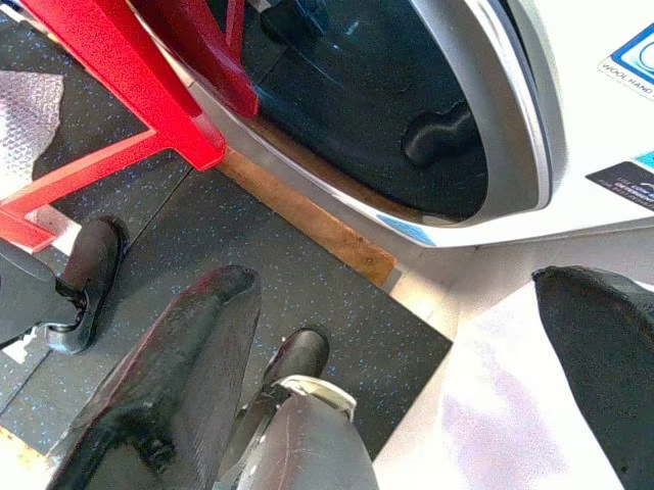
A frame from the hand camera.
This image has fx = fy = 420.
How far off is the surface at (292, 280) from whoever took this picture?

I'd estimate 64.9 centimetres.

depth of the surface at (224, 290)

7.8 centimetres from the camera.

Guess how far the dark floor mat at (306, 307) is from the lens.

About 64.8 centimetres from the camera.

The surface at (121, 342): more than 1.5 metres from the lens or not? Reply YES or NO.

NO.

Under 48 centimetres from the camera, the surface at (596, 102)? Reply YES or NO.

YES.

